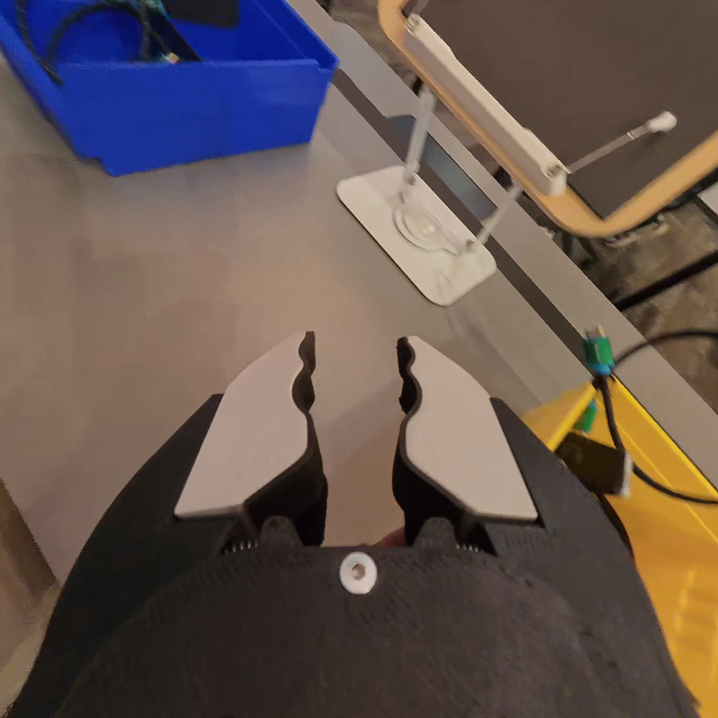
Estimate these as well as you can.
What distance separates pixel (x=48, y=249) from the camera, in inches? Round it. About 11 inches
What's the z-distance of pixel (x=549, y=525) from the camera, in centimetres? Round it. About 6 centimetres
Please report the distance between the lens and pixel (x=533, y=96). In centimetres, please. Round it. About 28 centimetres
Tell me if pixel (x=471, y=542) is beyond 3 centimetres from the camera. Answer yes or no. Yes
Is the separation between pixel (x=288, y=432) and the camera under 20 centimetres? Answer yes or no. Yes
